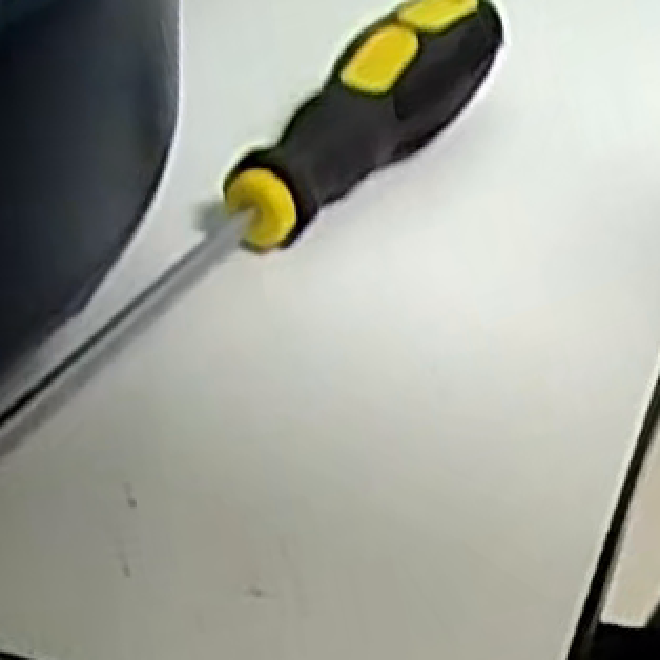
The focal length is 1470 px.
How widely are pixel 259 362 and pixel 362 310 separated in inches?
1.52

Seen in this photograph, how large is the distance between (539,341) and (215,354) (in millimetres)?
130

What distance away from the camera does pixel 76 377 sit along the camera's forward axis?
286 millimetres

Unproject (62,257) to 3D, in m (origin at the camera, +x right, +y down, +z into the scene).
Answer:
(-0.047, -0.013, 0.260)

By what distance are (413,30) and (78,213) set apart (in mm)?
135

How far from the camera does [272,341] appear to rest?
33.9cm

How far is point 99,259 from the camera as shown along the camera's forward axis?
10.71 inches

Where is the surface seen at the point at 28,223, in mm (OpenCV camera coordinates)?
(-51, -18, 247)

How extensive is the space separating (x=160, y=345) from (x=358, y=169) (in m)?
0.074

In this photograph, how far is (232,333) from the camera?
0.329m

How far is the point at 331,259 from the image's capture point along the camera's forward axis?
354mm

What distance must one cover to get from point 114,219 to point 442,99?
123 mm

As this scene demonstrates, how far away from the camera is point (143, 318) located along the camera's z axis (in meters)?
0.304

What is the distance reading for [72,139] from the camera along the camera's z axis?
25.2 cm

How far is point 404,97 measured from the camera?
0.361m

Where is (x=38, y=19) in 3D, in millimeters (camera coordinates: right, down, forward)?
(-45, -48, 232)

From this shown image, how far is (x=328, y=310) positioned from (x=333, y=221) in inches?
0.86

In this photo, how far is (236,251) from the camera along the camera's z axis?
334mm
